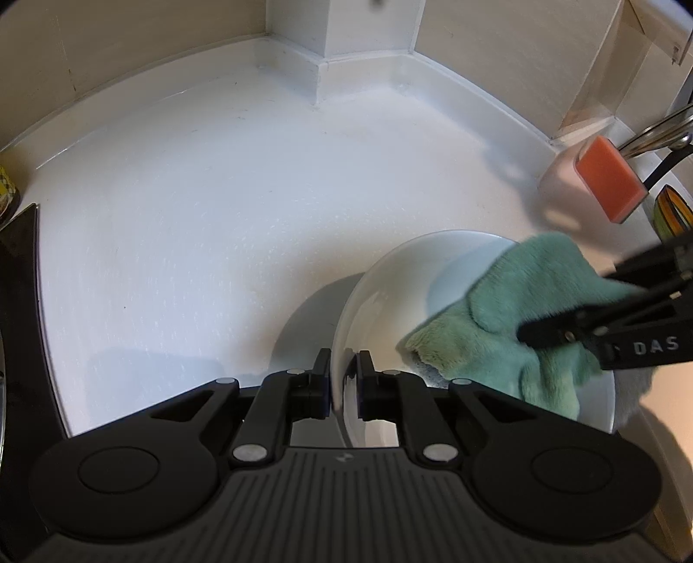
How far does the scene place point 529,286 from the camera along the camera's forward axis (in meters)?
0.155

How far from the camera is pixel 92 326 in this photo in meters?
0.194

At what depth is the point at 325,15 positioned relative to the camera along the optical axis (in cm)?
26.3

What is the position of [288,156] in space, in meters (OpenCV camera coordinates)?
(-0.059, -0.129, 0.294)

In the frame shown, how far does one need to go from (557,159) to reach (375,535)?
395 mm

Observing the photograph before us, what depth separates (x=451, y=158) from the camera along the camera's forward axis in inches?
12.77

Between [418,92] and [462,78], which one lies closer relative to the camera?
[462,78]

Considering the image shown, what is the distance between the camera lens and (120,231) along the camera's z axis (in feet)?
0.775

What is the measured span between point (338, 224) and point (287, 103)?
0.204 m

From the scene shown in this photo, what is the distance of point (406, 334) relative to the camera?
18.8 cm

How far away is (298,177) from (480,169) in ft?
0.655

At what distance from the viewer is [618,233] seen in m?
0.325

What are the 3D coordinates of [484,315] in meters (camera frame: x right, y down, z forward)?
(0.074, 0.015, 0.165)

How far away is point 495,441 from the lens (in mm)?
60

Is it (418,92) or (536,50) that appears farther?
(418,92)

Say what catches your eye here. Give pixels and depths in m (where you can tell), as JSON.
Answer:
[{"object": "white glossy countertop", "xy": [195, 225], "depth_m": 0.245}, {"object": "orange rectangular sponge", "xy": [606, 182], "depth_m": 0.320}, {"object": "fluffy teal-green microfibre cloth", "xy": [511, 312], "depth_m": 0.161}, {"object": "metal tap", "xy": [654, 134]}, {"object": "round white ceramic bowl", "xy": [390, 294], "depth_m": 0.174}]

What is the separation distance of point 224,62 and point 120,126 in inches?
6.67
